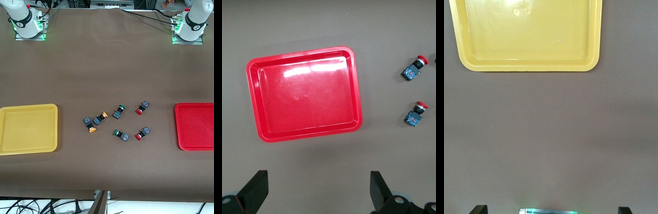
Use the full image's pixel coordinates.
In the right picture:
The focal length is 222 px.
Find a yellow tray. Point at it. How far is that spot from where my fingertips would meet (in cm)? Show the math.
Where the fingertips would meet: at (555, 211), depth ~ 16.4 cm
Yellow tray: at (528, 66), depth ~ 53.7 cm
Forward = object depth - fingertip depth = 53.7 - 16.4 = 37.3 cm
Right of the fingertips ~ -9.1 cm
Down from the fingertips ~ -21.7 cm
Total distance = sqrt(forward**2 + right**2 + down**2) = sqrt(37.3**2 + (-9.1)**2 + (-21.7)**2) = 44.1 cm
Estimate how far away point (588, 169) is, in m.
0.685
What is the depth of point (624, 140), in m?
0.648
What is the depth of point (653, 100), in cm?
60.4
